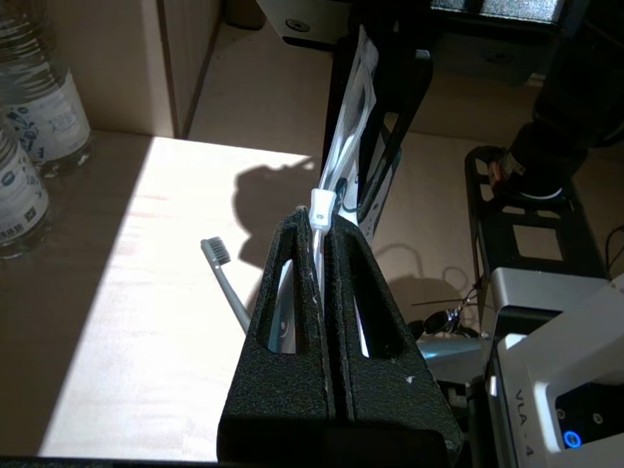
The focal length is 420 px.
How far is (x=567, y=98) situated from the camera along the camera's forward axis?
0.466 m

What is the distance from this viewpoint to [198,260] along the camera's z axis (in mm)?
321

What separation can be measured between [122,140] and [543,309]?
18.66 inches

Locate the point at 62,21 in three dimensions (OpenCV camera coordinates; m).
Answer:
(-0.184, -0.157, 0.298)

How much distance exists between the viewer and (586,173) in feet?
5.203

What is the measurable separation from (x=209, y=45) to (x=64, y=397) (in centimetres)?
158.4

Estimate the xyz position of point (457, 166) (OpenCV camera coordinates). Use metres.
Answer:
(0.499, -0.232, 1.497)

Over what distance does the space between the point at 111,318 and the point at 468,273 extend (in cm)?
112.4

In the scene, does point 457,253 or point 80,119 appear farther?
point 457,253

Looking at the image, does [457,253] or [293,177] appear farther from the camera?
[457,253]

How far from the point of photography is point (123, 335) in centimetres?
27.9

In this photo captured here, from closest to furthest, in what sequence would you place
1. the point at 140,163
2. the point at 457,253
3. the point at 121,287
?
the point at 121,287 → the point at 140,163 → the point at 457,253

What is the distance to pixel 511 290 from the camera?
0.494 m

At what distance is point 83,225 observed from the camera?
1.058 ft

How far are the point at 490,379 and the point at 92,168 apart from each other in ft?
1.504

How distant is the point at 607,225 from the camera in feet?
4.727

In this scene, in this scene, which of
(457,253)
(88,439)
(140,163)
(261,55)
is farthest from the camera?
(261,55)

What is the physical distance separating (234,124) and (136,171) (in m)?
1.086

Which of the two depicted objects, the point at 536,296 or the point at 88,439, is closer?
the point at 88,439

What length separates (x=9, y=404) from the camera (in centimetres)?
23.9

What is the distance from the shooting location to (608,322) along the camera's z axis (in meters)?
0.326

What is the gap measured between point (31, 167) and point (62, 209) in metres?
0.063

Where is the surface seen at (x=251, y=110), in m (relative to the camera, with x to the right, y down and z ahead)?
(-0.210, -0.424, 1.454)
